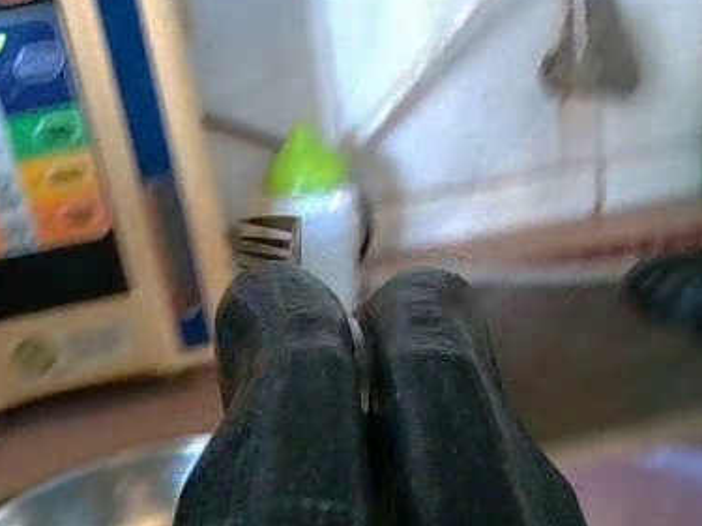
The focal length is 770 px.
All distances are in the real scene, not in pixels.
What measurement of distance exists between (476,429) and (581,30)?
51.3 cm

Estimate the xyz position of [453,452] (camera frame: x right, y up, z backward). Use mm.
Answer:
(9, -16, -64)

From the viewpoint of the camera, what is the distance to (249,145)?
0.496m

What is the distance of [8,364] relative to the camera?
0.342 m

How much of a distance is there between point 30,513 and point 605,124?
1.530 feet

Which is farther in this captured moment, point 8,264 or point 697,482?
point 697,482

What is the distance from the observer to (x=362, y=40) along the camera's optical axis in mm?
502

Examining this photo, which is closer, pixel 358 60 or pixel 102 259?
pixel 102 259

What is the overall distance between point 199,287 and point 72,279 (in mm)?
59

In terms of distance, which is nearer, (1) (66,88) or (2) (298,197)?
(1) (66,88)

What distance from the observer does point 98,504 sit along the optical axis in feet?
0.867

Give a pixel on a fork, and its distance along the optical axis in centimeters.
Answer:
[268,240], 43.7 centimeters

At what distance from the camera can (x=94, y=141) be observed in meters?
0.325

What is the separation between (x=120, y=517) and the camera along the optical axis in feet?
0.873

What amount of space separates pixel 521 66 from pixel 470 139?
6.0 centimetres

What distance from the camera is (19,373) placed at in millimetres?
345

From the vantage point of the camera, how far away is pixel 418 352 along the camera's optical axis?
77 mm

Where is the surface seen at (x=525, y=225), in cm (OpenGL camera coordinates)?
(12.7, 2.7, -56.5)
